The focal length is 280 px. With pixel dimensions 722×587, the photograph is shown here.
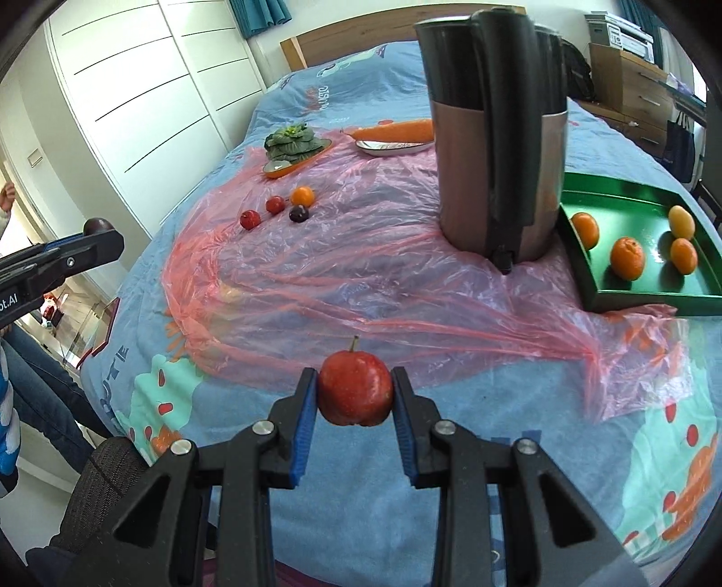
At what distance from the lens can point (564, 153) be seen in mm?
168

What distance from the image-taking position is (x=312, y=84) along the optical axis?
39.35 inches

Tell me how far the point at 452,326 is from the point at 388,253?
0.365 feet

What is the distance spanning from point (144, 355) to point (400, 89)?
3.865 feet

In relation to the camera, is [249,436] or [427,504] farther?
[427,504]

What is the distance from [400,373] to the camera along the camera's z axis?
11.3 centimetres

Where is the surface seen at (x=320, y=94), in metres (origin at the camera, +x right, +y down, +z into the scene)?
(-0.147, -0.941, 0.989)

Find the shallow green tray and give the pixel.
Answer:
(632, 289)

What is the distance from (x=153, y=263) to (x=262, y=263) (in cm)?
38.1

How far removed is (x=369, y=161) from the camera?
1.454 feet

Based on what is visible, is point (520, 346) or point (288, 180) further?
point (288, 180)

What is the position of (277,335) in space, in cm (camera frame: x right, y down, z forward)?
(-7.6, 3.2, 27.0)

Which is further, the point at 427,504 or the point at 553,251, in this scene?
the point at 553,251

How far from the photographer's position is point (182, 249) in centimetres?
46.6

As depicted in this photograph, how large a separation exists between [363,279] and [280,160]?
42.2 cm

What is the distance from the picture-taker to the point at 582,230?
0.21 m

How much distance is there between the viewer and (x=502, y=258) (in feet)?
0.78

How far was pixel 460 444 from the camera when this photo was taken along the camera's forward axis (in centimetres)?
7.0

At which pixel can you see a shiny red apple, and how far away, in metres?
[355,395], 0.100 metres
